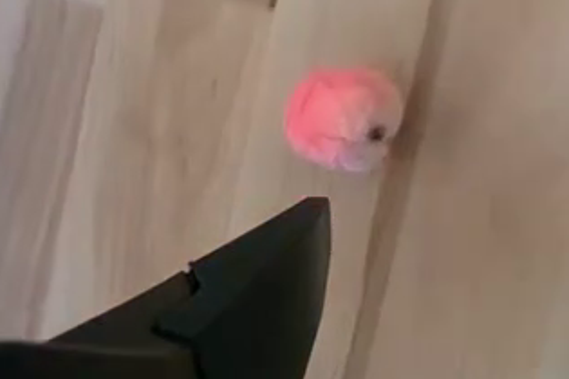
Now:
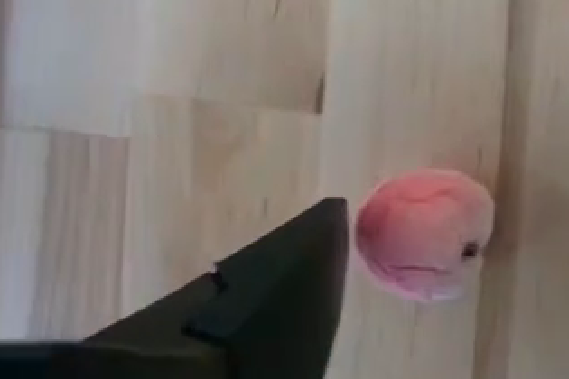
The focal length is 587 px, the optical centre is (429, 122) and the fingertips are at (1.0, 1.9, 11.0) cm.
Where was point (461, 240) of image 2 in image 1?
[370, 121]
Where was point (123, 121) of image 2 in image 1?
out of view
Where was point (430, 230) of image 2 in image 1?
[346, 109]
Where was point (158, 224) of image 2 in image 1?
[118, 86]
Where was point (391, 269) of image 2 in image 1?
[309, 139]
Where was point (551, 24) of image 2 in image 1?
out of view
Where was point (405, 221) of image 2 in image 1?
[326, 101]
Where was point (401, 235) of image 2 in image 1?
[322, 112]
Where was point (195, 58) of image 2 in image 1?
out of view
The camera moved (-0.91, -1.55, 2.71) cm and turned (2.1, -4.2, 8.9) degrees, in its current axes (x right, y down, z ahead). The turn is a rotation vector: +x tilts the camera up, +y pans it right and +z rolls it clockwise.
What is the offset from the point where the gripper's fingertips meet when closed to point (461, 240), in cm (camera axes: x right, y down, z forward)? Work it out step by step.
In image 1: (370, 121)
Lens distortion: small
With the camera's turn undone = (370, 121) rotated by (-2.1, 4.2, -8.9) degrees = (415, 148)
Parallax in y = 148 - 240 = -92 px
Pixels from centre = 148 - 122 = 26 px
Depth = (focal length * move down - pixels from centre * move ahead) / parallax = (587 * (-1.55) - 26 * 2.71) / (-92) = (-909.85 - 70.46) / (-92) = -980.31 / (-92) = 10.7 cm
Right of the camera = (x - centre x) * depth / focal length = (461 - 429) * 10.7 / 587 = 0.6 cm
Down from the camera = (y - centre y) * depth / focal length = (240 - 122) * 10.7 / 587 = 2.2 cm
Offset = (right, down, depth) - fingertips = (0.6, 2.2, 10.7) - (1.0, 1.9, 11.0) = (-0.4, 0.3, -0.3) cm
Is that point where the fingertips would close? yes
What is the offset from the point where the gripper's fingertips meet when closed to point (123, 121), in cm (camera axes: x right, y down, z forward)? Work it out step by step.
In image 1: out of view, so can't triangulate
Estimated depth: about 13.5 cm
Right of the camera = (x - centre x) * depth / focal length = (123 - 429) * 13.5 / 587 = -7.0 cm
Down from the camera = (y - centre y) * depth / focal length = (121 - 122) * 13.5 / 587 = 0.0 cm
Offset = (right, down, depth) - fingertips = (-7.0, 0.0, 13.5) - (1.0, 1.9, 11.0) = (-8.0, -1.9, 2.5) cm
Is that point where the fingertips would close? no
